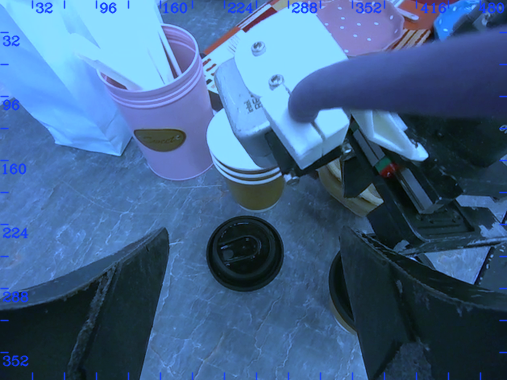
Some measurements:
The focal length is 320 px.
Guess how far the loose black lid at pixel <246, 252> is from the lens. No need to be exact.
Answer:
0.35m
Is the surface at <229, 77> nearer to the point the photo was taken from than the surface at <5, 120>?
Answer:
yes
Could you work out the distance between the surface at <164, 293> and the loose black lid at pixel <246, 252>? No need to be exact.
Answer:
0.10m
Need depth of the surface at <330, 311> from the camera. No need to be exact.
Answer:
0.33m
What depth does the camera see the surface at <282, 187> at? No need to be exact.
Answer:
0.38m
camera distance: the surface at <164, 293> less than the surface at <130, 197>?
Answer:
yes
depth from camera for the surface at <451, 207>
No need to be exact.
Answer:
0.14m
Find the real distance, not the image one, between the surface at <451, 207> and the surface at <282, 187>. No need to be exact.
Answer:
0.24m
